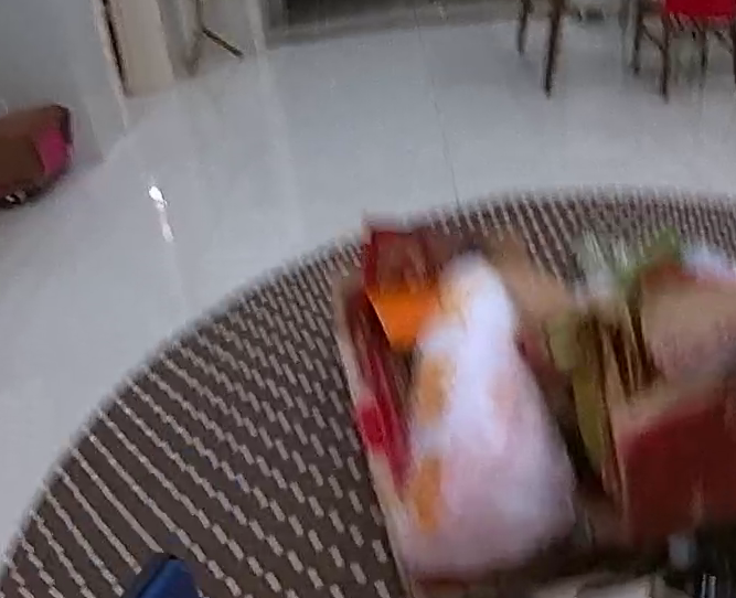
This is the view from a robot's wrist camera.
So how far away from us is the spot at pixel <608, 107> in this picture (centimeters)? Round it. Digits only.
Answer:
256
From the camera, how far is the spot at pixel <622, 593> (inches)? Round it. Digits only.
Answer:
7
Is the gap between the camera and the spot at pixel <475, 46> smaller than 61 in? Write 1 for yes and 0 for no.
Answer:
0
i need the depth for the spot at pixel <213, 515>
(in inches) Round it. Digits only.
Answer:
11
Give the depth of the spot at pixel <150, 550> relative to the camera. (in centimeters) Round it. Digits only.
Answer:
26
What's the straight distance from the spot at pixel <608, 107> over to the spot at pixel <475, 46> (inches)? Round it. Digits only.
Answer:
49
